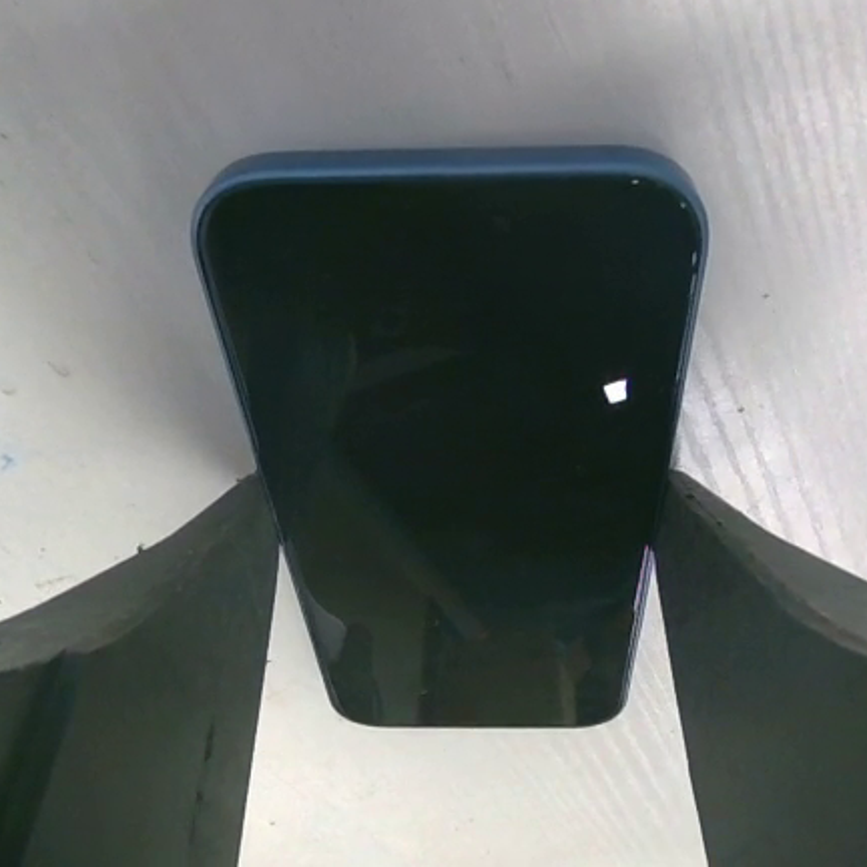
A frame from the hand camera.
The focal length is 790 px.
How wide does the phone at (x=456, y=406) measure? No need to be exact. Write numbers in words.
three inches
